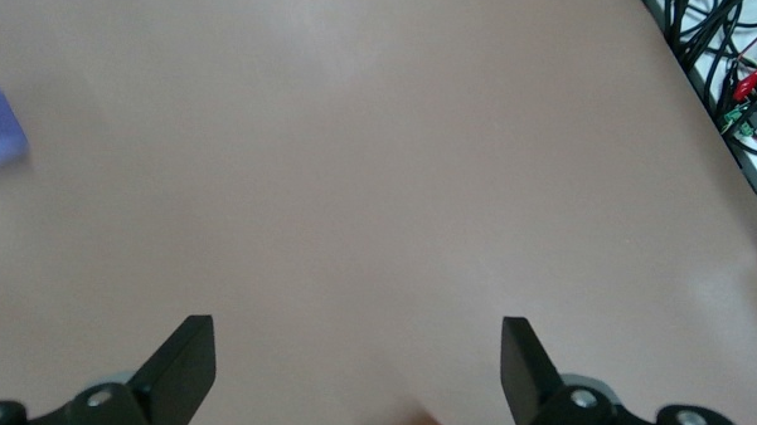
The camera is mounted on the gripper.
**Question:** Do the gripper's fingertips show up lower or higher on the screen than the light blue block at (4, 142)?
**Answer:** lower

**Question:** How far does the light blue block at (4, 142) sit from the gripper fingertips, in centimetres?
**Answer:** 44.2

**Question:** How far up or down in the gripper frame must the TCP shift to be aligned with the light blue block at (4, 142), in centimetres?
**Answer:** 5.4 up

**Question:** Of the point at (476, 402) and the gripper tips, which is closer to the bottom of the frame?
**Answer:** the point at (476, 402)

